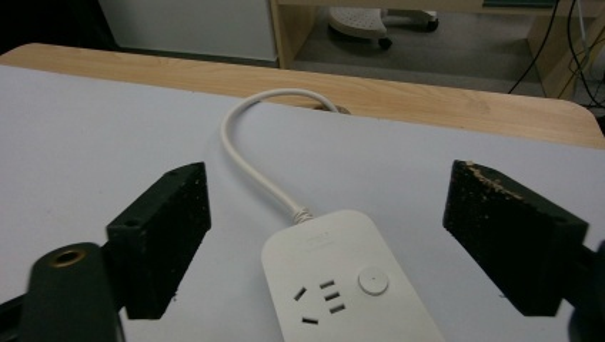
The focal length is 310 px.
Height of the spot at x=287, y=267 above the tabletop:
30 mm
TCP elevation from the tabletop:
97 mm
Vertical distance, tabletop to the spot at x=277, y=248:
31 mm
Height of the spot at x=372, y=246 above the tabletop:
31 mm
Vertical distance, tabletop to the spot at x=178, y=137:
0 mm
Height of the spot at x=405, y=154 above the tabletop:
0 mm
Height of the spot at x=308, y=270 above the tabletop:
30 mm
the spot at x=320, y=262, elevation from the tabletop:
31 mm
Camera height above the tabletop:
185 mm
